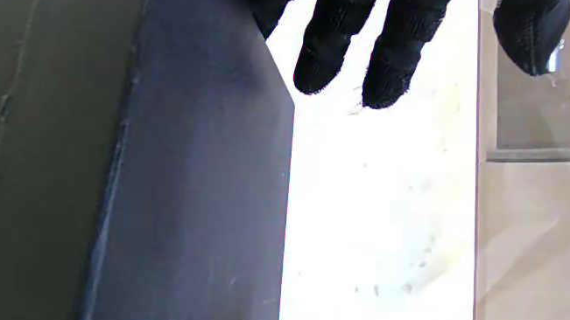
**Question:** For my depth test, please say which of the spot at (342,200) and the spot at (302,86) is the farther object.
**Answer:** The spot at (342,200)

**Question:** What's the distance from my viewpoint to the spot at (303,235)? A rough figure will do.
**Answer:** 44 cm

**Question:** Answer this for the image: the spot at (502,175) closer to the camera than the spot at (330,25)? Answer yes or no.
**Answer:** No

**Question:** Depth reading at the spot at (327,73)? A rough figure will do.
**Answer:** 21 cm

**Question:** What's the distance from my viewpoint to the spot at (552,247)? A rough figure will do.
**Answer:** 37 cm

